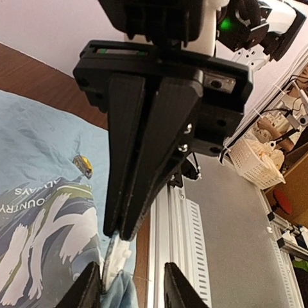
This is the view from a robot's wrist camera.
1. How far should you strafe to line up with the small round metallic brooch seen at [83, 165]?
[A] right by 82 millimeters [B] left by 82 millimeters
B
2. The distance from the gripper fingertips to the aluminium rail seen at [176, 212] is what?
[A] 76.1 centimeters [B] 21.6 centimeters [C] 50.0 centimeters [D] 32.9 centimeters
D
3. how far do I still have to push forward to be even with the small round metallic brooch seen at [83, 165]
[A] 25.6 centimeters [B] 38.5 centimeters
A
